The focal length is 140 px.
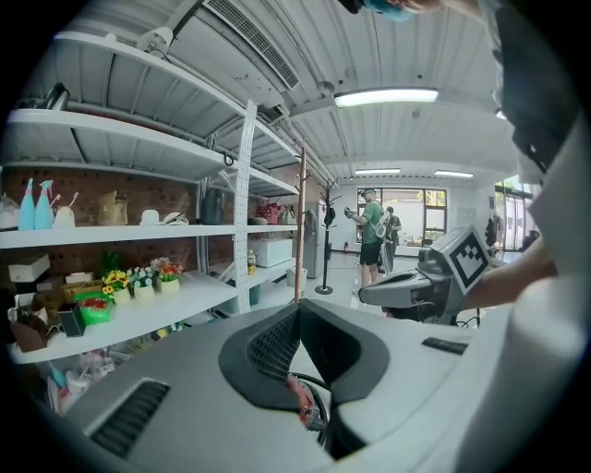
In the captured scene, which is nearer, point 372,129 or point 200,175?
point 200,175

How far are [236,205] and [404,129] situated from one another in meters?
3.123

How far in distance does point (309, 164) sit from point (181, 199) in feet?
9.172

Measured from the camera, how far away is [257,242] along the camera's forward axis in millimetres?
1341

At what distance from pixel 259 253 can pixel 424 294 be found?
131.5 cm

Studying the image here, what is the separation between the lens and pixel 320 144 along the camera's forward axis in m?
2.801

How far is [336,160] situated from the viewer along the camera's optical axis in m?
3.367

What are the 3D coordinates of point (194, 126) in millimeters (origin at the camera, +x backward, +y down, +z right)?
(-810, -930, -875)

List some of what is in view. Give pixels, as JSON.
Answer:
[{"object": "red vacuum cleaner", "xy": [300, 403]}]

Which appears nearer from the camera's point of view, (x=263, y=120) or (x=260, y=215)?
(x=260, y=215)

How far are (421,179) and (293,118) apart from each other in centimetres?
532.1

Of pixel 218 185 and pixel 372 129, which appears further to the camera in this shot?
pixel 372 129

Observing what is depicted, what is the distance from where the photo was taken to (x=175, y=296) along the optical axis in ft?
2.122

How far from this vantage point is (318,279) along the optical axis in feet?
8.573

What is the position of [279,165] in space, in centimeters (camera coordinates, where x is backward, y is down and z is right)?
(-177.8, -98.5, -27.3)

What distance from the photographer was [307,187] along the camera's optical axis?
349.8cm

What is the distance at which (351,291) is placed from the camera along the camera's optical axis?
6.963 ft

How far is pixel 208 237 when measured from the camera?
50.42 inches
